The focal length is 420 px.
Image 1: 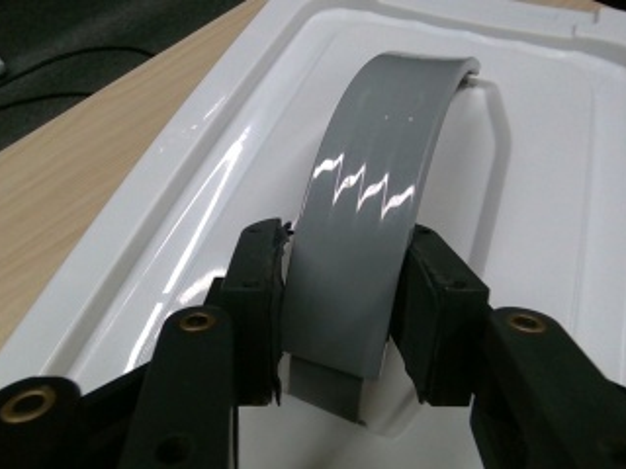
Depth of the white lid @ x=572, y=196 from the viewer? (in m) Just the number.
0.306

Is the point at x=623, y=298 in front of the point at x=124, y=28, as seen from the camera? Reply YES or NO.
YES.

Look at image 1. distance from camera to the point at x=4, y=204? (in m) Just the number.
0.297

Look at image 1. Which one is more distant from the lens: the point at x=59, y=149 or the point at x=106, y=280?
point at x=59, y=149

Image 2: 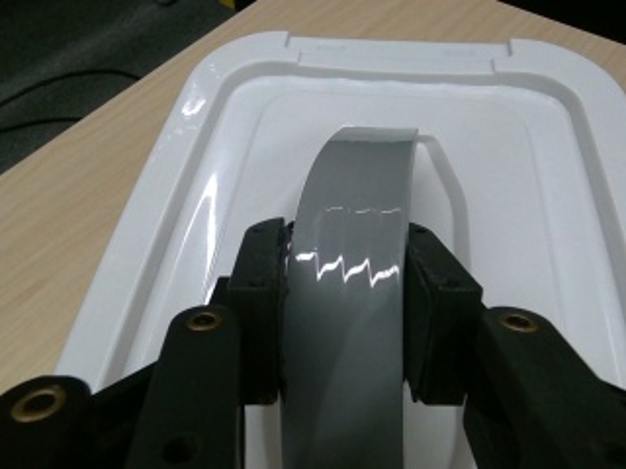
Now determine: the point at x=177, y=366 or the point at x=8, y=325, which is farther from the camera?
point at x=8, y=325

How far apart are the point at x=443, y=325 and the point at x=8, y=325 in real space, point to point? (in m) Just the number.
0.288

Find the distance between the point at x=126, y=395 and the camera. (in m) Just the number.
0.068

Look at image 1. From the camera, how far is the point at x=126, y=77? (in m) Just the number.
0.364

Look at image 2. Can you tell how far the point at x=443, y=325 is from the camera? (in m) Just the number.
0.078

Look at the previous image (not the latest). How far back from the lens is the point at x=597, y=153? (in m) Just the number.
0.325

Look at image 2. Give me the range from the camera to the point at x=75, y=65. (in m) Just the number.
1.431

